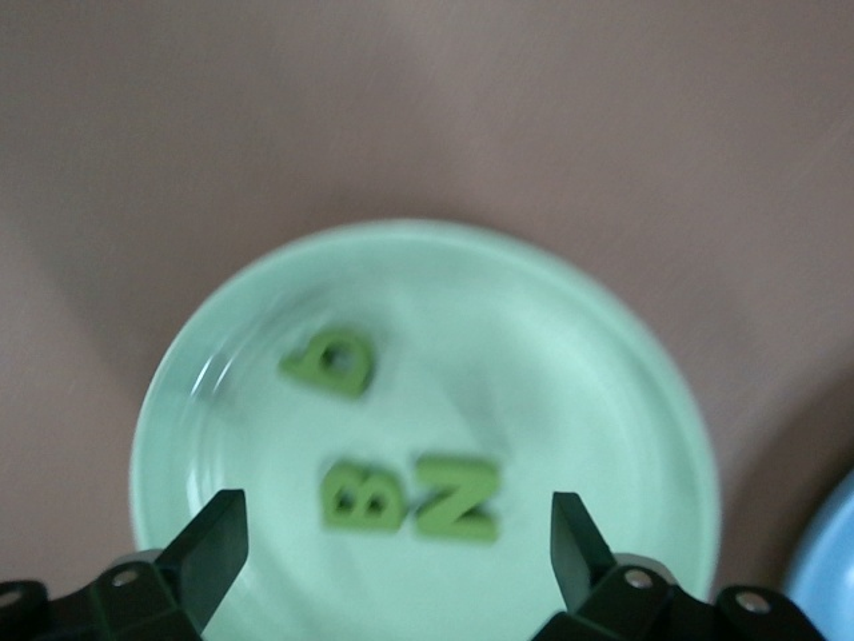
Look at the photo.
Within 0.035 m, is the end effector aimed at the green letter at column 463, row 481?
Yes.

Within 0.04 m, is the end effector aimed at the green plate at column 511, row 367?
No.

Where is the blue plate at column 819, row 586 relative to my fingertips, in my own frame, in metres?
Right: 0.139 m, then down: 0.024 m, then forward: 0.004 m.

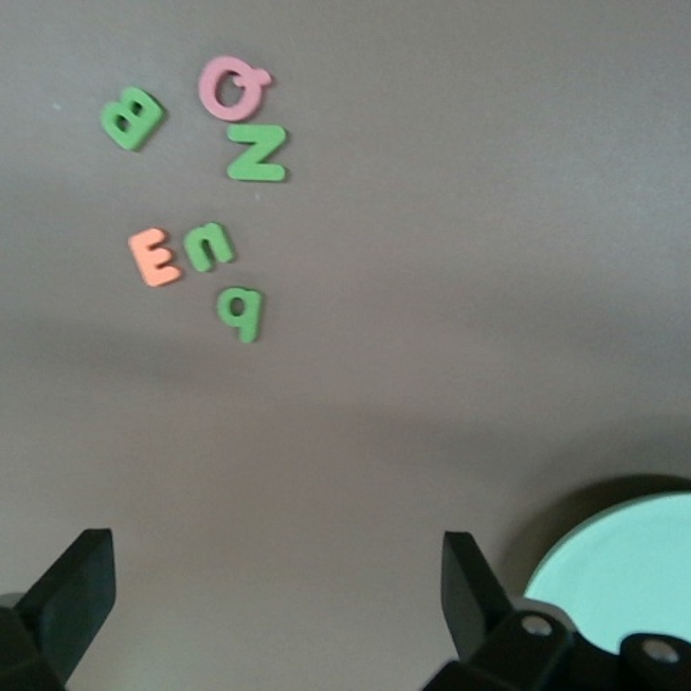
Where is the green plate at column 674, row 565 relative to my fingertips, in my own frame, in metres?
Right: 0.249 m, then down: 0.096 m, then forward: 0.194 m.

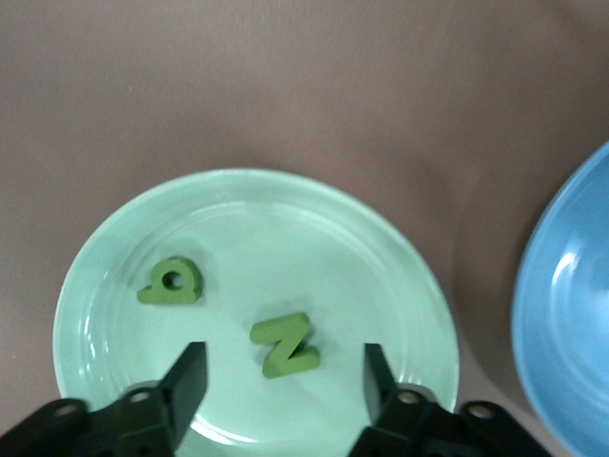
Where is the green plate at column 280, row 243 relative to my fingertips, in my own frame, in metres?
Left: 0.003 m, then up: 0.055 m, then forward: 0.027 m.

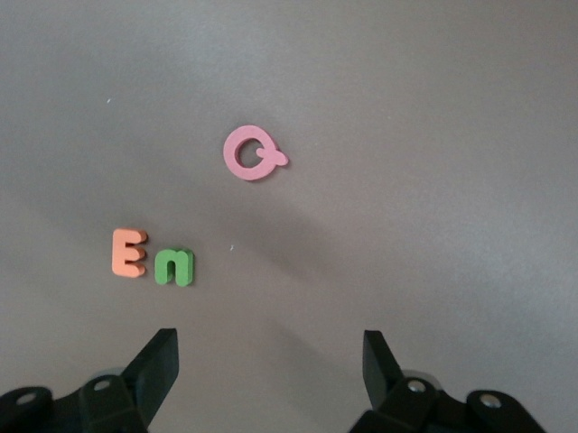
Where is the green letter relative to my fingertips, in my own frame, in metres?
Left: 0.068 m, then up: 0.029 m, then forward: 0.068 m.

